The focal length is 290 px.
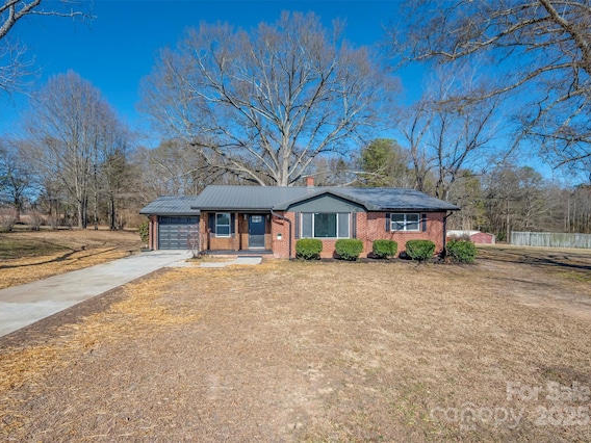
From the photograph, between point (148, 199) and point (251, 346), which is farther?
point (148, 199)

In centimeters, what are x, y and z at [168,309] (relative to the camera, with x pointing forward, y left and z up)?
(578, 264, -181)

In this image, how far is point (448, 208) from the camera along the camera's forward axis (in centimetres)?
1394

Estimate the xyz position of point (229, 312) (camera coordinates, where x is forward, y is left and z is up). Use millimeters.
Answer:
(5680, 1336, -1822)

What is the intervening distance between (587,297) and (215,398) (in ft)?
31.1

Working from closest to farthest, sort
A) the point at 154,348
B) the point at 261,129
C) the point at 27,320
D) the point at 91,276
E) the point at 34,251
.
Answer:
the point at 154,348 → the point at 27,320 → the point at 91,276 → the point at 34,251 → the point at 261,129

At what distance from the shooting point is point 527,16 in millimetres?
7757

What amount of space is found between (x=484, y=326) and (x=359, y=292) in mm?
2868

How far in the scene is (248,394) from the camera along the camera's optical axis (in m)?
2.98

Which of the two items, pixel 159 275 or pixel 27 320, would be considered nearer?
pixel 27 320

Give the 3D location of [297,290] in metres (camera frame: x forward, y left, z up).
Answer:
(7.63, -0.02, -1.84)

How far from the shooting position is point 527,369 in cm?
375

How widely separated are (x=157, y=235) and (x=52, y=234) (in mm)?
12511

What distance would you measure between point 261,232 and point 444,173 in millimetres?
19184

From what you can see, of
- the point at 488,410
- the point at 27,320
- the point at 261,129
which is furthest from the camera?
the point at 261,129

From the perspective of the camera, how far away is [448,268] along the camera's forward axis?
11.9 meters

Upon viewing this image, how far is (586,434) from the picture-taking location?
266 cm

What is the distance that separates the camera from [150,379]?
10.5 feet

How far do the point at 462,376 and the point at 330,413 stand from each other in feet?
5.92

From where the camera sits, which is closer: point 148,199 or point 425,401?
point 425,401

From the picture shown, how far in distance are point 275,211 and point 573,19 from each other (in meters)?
11.0

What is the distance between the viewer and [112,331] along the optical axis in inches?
179

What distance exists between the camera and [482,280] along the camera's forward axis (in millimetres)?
9664
